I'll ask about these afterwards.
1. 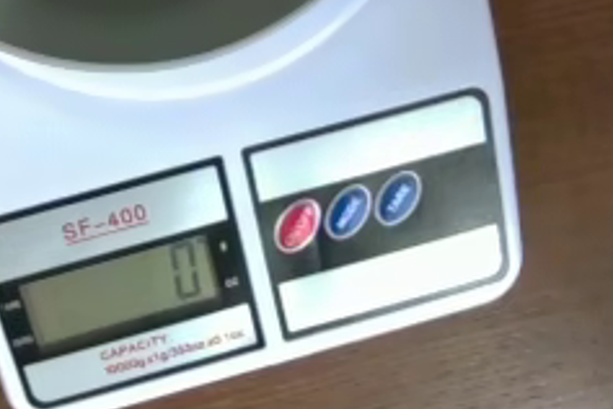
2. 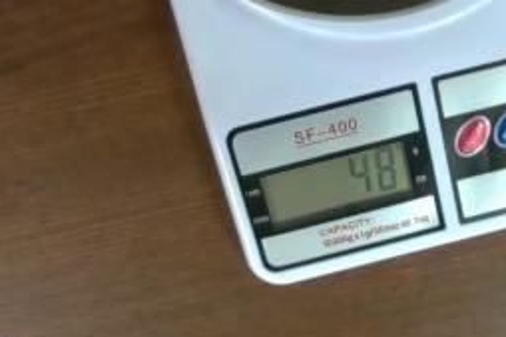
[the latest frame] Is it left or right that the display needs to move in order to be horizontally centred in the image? left
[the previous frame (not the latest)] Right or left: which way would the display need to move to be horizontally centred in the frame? right
